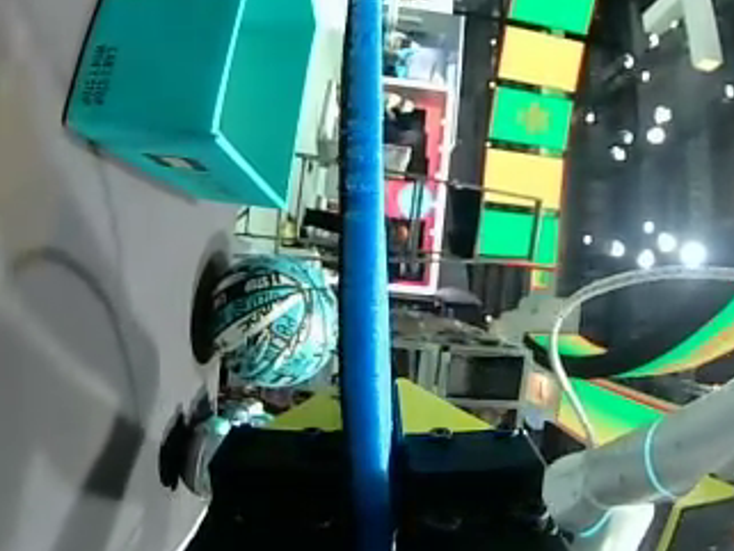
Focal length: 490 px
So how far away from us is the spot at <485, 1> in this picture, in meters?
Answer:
Roughly 6.190 meters from the viewpoint.
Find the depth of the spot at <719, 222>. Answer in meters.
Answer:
4.337 meters, roughly.
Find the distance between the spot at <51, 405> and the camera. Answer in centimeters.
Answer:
About 35.8 centimeters.
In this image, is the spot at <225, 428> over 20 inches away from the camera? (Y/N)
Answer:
Y
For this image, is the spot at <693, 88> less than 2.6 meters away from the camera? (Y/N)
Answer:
N
